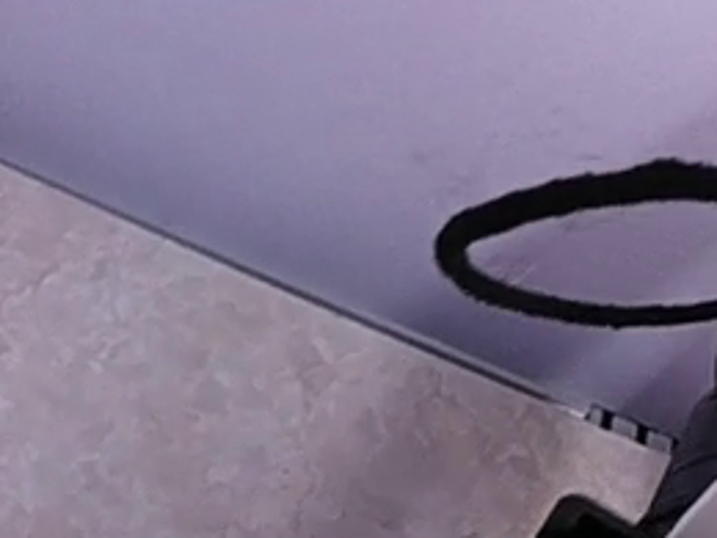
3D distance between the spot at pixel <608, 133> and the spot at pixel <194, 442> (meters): 0.351
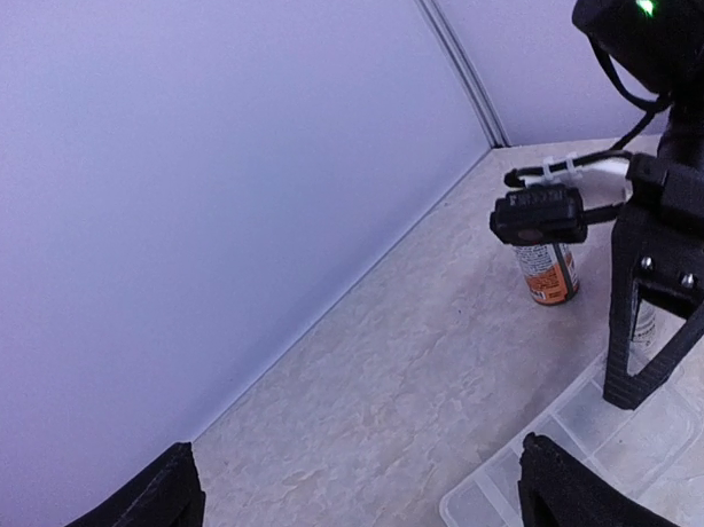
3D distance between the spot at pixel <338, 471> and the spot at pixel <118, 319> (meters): 0.345
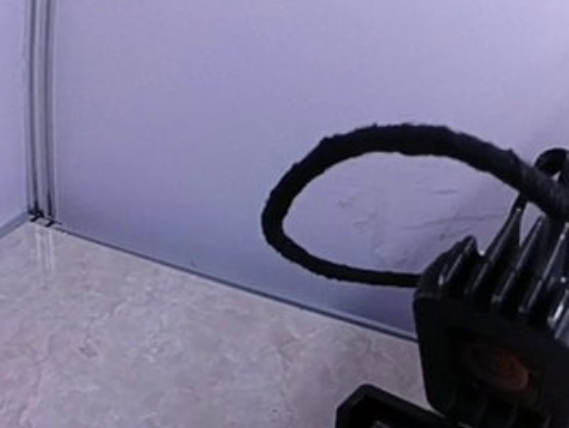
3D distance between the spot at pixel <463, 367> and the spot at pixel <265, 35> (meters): 0.600
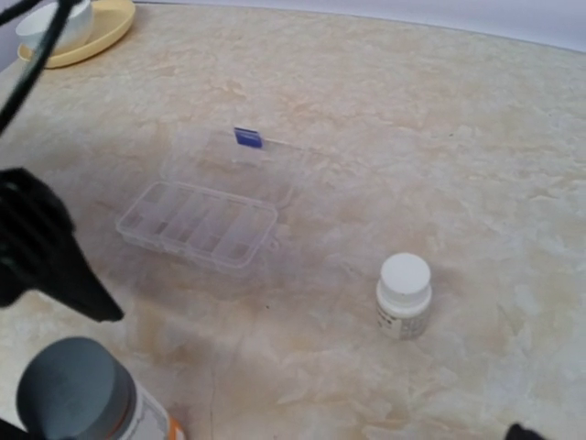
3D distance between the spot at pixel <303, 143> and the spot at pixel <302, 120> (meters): 0.036
